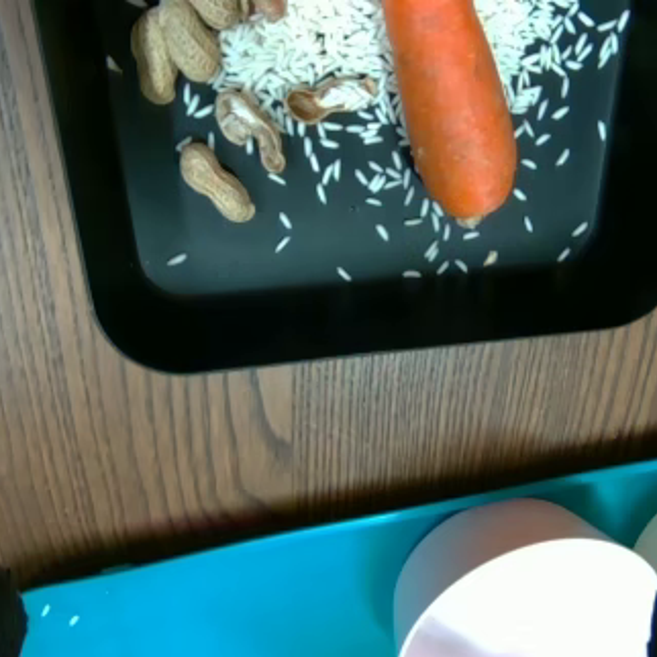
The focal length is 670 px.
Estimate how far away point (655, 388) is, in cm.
28.8
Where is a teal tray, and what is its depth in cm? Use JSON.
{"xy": [225, 639], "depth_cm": 30.1}
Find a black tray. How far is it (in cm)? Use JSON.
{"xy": [251, 307], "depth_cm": 22.9}
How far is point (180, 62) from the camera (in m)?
0.189
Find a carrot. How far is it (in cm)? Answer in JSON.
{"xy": [451, 90], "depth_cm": 18.7}
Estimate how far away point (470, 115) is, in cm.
19.0
